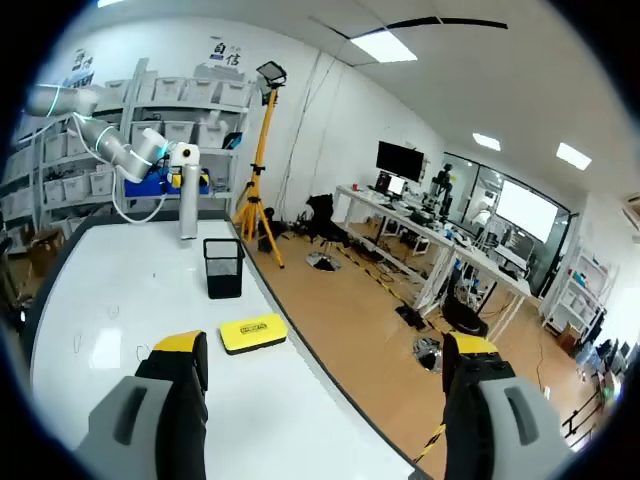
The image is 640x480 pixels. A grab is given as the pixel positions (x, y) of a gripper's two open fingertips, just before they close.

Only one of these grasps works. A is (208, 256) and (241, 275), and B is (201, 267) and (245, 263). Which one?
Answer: B

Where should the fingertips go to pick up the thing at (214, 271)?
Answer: [[201, 261], [245, 260]]

